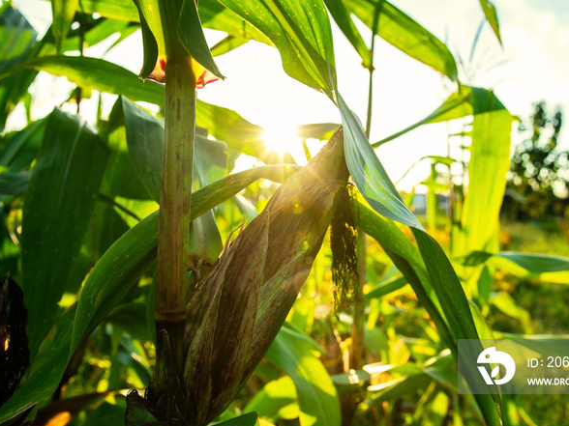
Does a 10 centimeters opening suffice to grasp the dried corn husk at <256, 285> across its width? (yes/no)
Yes
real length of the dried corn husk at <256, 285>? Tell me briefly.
23.9 centimeters, roughly.
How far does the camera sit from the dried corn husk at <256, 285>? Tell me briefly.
About 34.3 centimeters from the camera.
